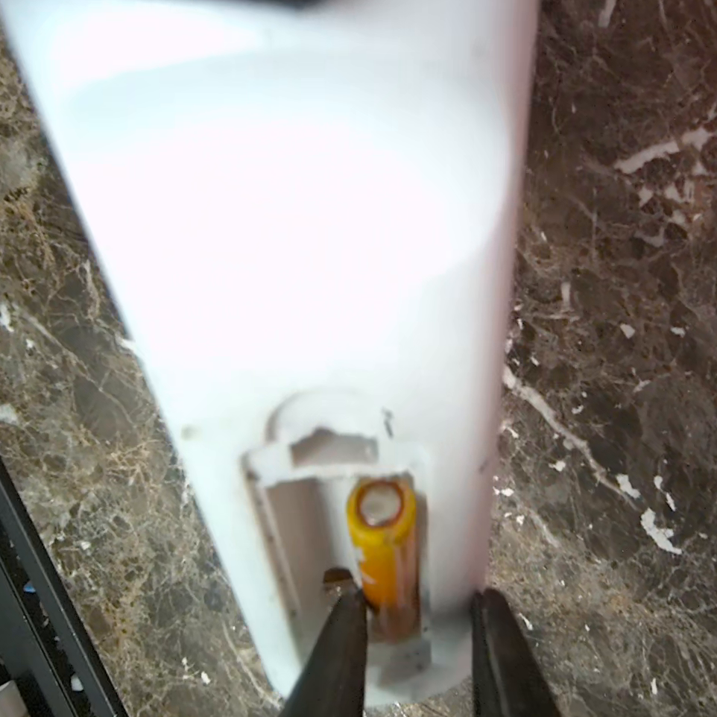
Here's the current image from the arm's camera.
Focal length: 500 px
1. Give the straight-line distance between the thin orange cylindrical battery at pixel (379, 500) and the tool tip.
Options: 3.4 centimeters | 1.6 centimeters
3.4 centimeters
